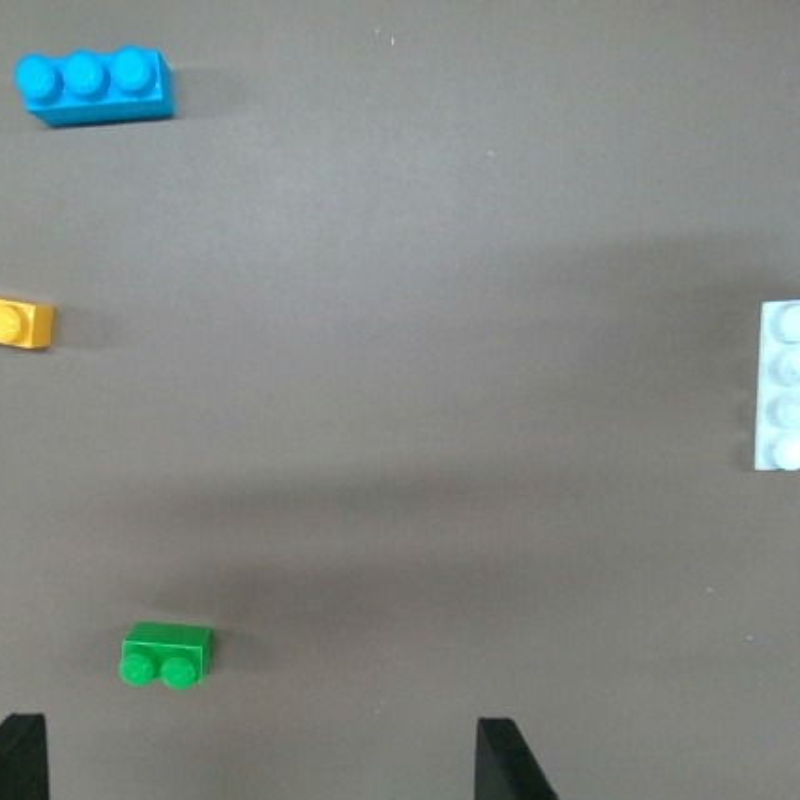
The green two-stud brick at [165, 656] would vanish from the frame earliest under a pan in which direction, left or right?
Right
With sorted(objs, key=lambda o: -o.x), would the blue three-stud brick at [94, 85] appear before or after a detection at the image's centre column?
After
